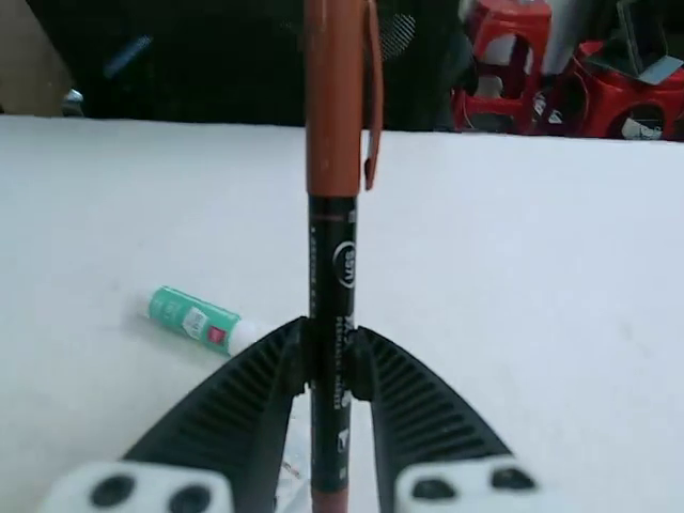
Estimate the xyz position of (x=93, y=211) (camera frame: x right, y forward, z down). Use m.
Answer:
(-0.178, 0.334, -0.032)

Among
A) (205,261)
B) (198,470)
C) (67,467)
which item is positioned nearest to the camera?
(198,470)

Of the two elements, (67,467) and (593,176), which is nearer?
(67,467)

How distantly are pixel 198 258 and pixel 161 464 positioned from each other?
23.9 centimetres

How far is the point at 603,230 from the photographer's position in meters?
0.347

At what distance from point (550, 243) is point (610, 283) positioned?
0.150 feet

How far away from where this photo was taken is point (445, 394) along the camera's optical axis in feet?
0.333

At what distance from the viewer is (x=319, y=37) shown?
4.23 inches

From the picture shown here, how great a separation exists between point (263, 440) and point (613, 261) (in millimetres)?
307

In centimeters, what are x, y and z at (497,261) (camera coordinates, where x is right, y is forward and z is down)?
(9.7, 32.1, 0.3)

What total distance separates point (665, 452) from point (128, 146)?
40.9cm

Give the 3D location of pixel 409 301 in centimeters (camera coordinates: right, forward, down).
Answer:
(3.5, 29.4, 2.8)

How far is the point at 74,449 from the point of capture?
0.725 ft

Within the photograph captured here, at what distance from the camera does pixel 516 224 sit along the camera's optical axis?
347mm

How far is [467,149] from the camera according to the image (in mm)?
410

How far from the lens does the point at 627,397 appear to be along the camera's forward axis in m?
0.257

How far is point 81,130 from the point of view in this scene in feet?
1.303

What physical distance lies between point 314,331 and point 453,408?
0.045 m

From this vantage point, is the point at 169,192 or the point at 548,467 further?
the point at 169,192

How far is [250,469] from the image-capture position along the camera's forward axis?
0.082m

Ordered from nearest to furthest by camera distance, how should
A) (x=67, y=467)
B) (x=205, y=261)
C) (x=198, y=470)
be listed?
(x=198, y=470), (x=67, y=467), (x=205, y=261)

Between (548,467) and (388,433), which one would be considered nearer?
(388,433)

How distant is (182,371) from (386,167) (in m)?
0.221
